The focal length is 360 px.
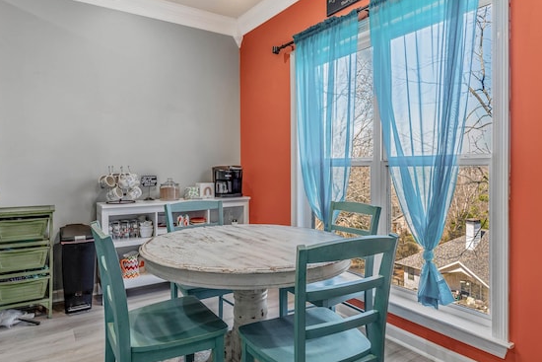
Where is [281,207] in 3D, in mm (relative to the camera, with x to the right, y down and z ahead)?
(103, 267, 3628)

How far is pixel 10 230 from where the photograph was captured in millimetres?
2728

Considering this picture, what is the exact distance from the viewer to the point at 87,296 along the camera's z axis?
304 centimetres

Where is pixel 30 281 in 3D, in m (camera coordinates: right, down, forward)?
(-1.85, 0.77, 2.78)

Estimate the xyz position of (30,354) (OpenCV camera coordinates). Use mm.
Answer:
(-1541, 1110, 2303)

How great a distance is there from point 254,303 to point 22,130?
2642 mm

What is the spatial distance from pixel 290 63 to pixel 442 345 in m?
2.61

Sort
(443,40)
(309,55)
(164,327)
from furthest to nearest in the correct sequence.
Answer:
(309,55)
(443,40)
(164,327)

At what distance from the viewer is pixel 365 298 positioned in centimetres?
215

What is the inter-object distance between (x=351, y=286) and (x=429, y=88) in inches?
56.6

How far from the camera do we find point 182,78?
3.93 metres

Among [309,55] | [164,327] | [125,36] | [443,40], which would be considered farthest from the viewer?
[125,36]

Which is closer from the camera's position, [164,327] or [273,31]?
[164,327]

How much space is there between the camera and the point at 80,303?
3.01 meters

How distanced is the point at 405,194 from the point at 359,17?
1363 mm

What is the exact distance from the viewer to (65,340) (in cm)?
249

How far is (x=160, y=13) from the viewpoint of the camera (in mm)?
3761

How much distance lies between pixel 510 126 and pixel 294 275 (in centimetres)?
138

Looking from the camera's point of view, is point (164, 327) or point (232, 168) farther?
point (232, 168)

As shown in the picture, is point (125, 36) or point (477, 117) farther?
point (125, 36)

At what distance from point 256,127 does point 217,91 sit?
0.65 meters

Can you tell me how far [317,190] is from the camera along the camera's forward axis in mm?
2975

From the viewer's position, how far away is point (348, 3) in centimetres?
279
